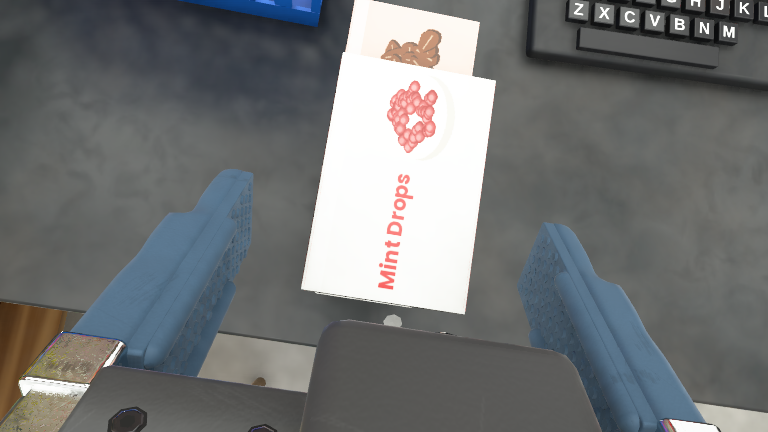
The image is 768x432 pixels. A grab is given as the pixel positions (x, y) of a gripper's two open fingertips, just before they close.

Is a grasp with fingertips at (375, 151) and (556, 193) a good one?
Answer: No

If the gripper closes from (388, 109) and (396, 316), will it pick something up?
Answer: No

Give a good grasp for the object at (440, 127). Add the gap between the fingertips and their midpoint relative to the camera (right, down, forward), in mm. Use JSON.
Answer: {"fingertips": [[298, 177], [486, 209]], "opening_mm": 83, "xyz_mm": [4, -10, 201]}

